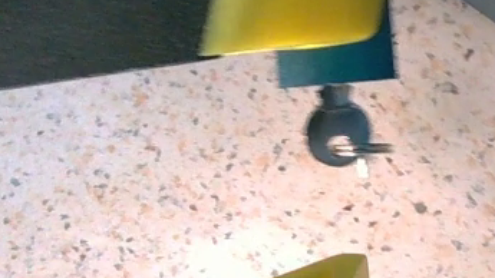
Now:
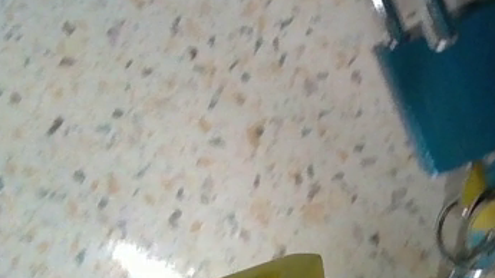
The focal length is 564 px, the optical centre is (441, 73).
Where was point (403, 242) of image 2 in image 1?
[391, 97]
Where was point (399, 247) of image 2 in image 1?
[388, 100]
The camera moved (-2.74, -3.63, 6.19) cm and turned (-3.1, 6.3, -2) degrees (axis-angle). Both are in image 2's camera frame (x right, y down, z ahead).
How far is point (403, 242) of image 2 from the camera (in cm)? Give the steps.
In image 1: (391, 97)
Lens distortion: small
With the camera's turn undone = (391, 97) rotated by (3.1, -6.3, 2) degrees = (327, 64)
Disparity in y = 64 - 242 = -178 px
Pixels from centre = 64 - 73 = -9 px
Depth = (focal length * move down - pixels from centre * move ahead) / disparity = (564 * (-3.63) - (-9) * 6.19) / (-178) = (-2047.32 - (-55.71)) / (-178) = -1991.61 / (-178) = 11.2 cm
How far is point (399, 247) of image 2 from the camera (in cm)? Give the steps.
In image 1: (388, 100)
Lens distortion: small
With the camera's turn undone = (388, 100) rotated by (3.1, -6.3, 2) degrees = (324, 67)
Disparity in y = 67 - 247 = -180 px
Pixels from centre = 67 - 73 = -6 px
Depth = (focal length * move down - pixels from centre * move ahead) / disparity = (564 * (-3.63) - (-6) * 6.19) / (-180) = (-2047.32 - (-37.14)) / (-180) = -2010.18 / (-180) = 11.2 cm
